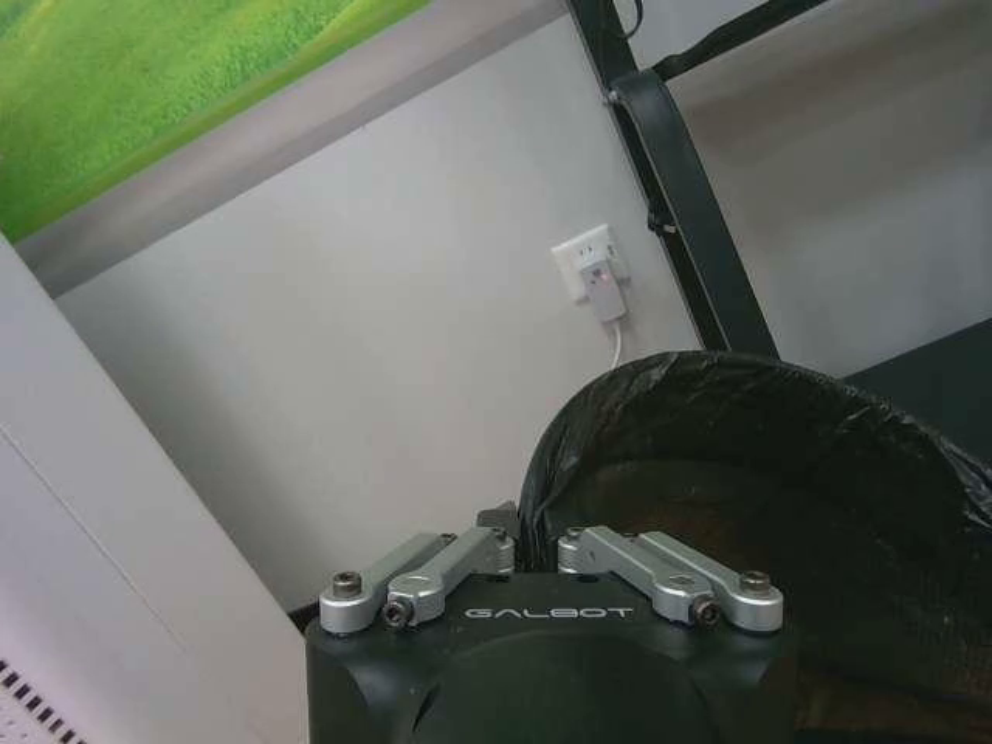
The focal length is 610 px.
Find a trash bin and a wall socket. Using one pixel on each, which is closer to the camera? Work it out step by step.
Trash bin: pixel (772, 465), depth ≈ 31.8 cm
Wall socket: pixel (594, 247), depth ≈ 83.8 cm
Compare the depths: 31.8 < 83.8
Closer to the camera: trash bin
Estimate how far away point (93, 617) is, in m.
0.542
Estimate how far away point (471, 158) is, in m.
0.807
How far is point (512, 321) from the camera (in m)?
0.886
